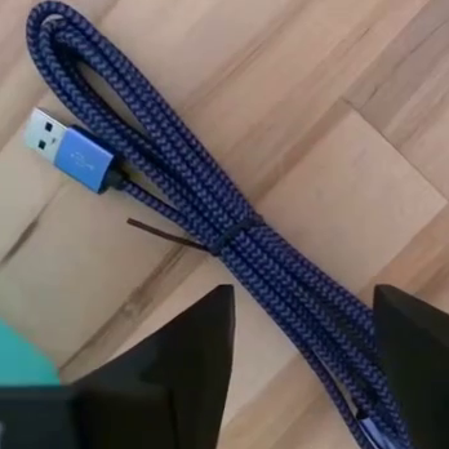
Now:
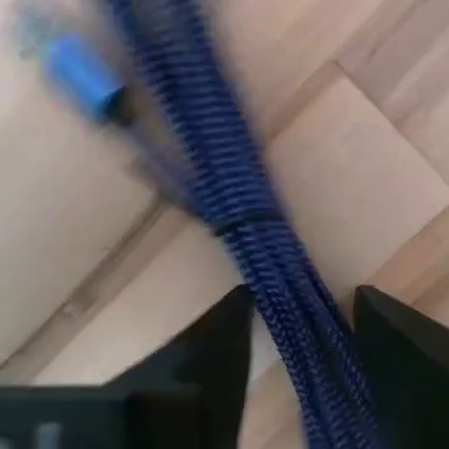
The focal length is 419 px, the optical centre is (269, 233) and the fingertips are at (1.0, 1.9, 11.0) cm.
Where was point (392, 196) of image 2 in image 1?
[395, 206]
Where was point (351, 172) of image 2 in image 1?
[360, 188]
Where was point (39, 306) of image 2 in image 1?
[103, 306]
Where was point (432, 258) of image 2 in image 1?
[430, 256]
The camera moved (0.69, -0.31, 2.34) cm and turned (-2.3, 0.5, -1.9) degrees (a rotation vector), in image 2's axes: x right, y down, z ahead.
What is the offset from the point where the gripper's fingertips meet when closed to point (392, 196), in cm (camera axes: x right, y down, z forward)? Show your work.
In image 1: (395, 206)
Lens distortion: small
With the camera's turn undone = (395, 206) rotated by (2.3, -0.5, 1.9) degrees = (393, 193)
Disparity in y = 193 − 196 = -3 px, too small to triangulate
Estimated depth ≈ 10.2 cm
Right of the camera = (x − centre x) × depth ÷ focal length = (392 − 269) × 10.2 ÷ 419 = 3.0 cm
Down from the camera = (y − centre y) × depth ÷ focal length = (196 − 233) × 10.2 ÷ 419 = -0.9 cm
From the fingertips = (right, down, depth) − fingertips = (3.0, -0.9, 10.2) − (1.0, 1.9, 11.0) = (2.0, -2.8, -0.8) cm
Between the fingers? no
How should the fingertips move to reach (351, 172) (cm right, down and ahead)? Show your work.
In image 1: (360, 188)
Lens distortion: small
With the camera's turn undone = (360, 188) rotated by (2.3, -0.5, 1.9) degrees = (358, 174)
Disparity in x = 358 − 351 = 7 px, too small to triangulate
Estimated depth ≈ 10.1 cm
Right of the camera = (x − centre x) × depth ÷ focal length = (351 − 269) × 10.1 ÷ 419 = 2.0 cm
Down from the camera = (y − centre y) × depth ÷ focal length = (172 − 233) × 10.1 ÷ 419 = -1.5 cm
From the fingertips = (right, down, depth) − fingertips = (2.0, -1.5, 10.1) − (1.0, 1.9, 11.0) = (1.0, -3.4, -0.9) cm
Between the fingers? no
